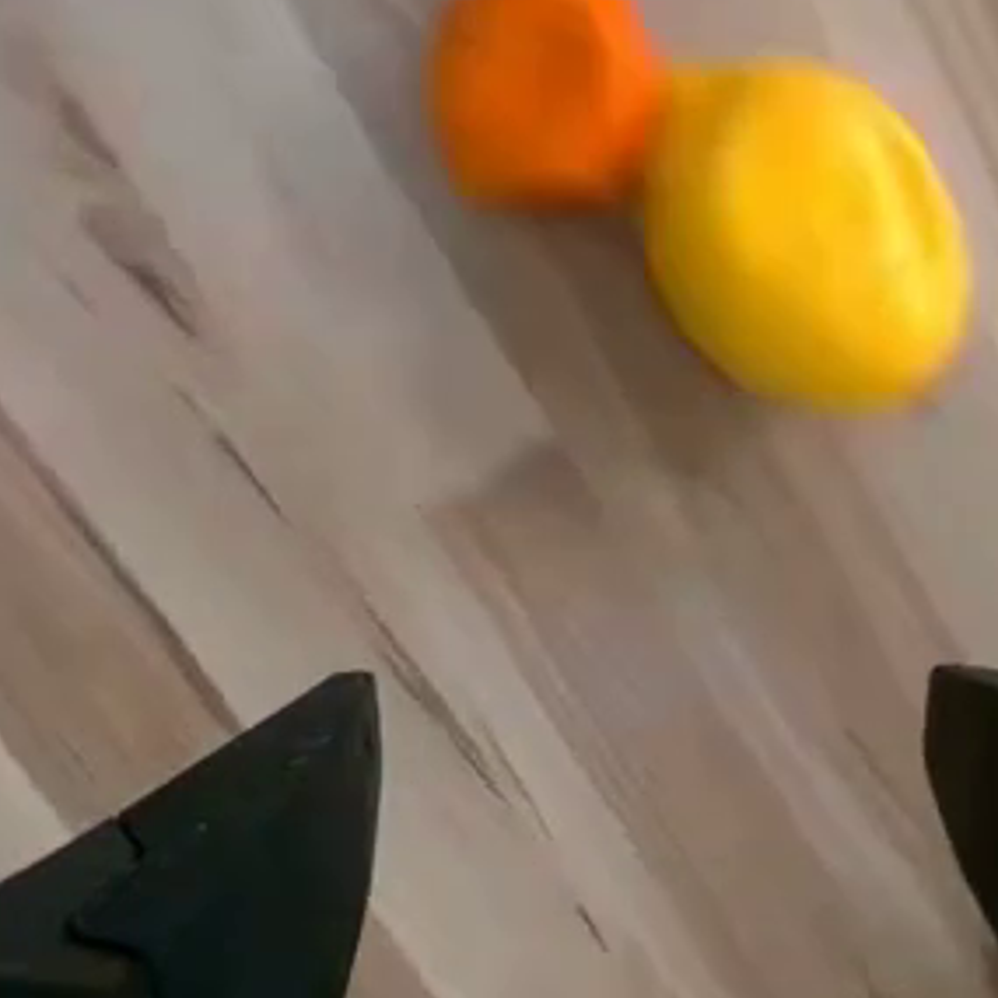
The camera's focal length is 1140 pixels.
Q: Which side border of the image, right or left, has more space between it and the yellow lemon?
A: Left
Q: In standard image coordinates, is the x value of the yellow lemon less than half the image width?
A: No
